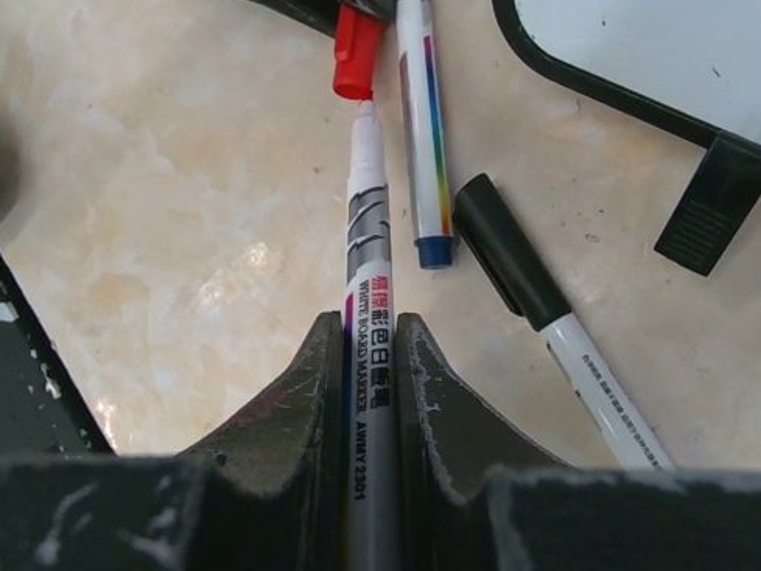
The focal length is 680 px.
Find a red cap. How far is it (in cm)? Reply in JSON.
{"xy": [360, 30], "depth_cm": 18.8}
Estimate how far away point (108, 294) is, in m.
0.220
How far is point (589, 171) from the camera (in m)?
0.175
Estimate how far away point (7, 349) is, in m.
0.229
